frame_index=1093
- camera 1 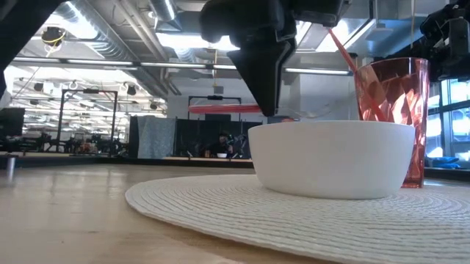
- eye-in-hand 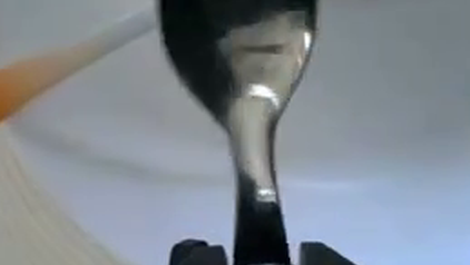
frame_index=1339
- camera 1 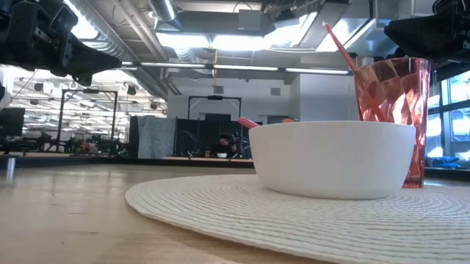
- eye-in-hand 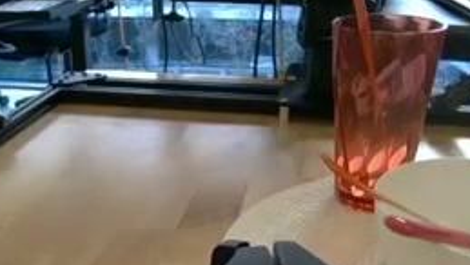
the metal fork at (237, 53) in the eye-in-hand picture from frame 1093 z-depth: 4.5 inches
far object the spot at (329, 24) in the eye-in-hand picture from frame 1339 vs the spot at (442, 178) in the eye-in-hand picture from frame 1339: the spot at (329, 24) in the eye-in-hand picture from frame 1339
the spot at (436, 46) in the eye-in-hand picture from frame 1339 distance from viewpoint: 19.0 inches
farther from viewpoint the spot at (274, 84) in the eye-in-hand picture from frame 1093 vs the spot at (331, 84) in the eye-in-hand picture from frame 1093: the spot at (331, 84) in the eye-in-hand picture from frame 1093
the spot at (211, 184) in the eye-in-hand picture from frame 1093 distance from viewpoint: 7.8 inches
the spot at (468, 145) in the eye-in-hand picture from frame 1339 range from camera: 27.0 inches
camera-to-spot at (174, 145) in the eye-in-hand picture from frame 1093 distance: 7.9 inches
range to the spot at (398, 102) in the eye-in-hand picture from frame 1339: 19.2 inches
